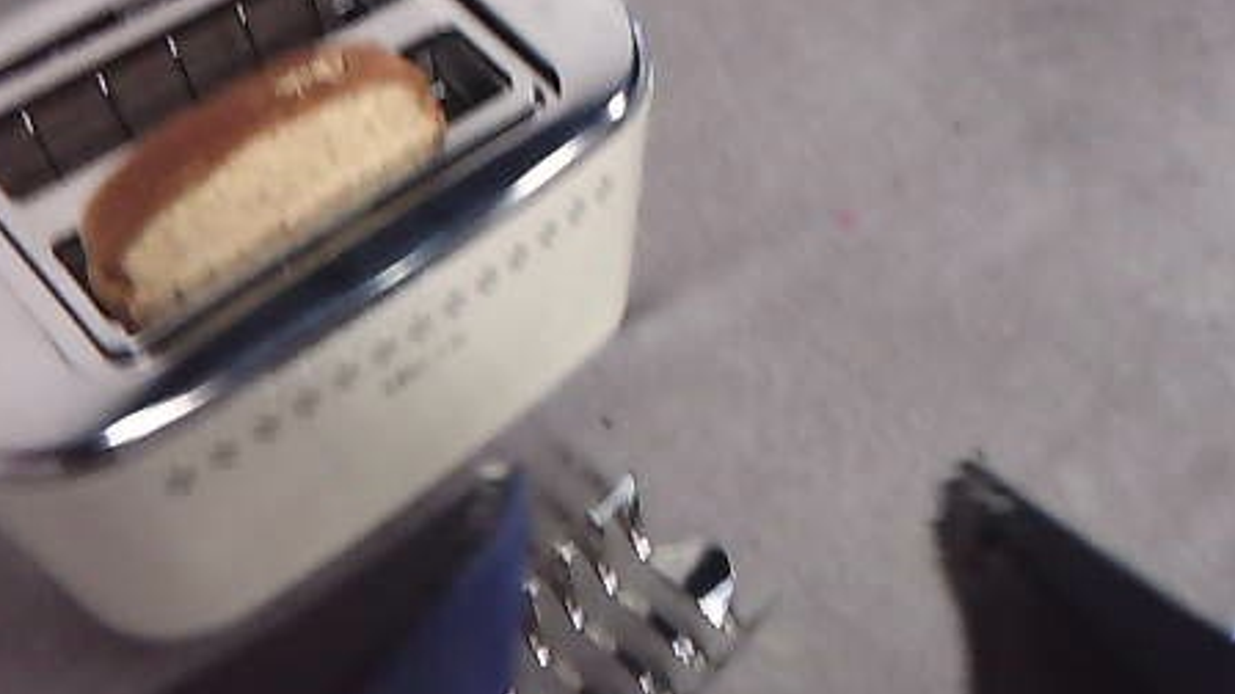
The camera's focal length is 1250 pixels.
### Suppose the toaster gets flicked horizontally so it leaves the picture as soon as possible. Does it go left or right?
left

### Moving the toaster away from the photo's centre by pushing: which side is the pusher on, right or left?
right

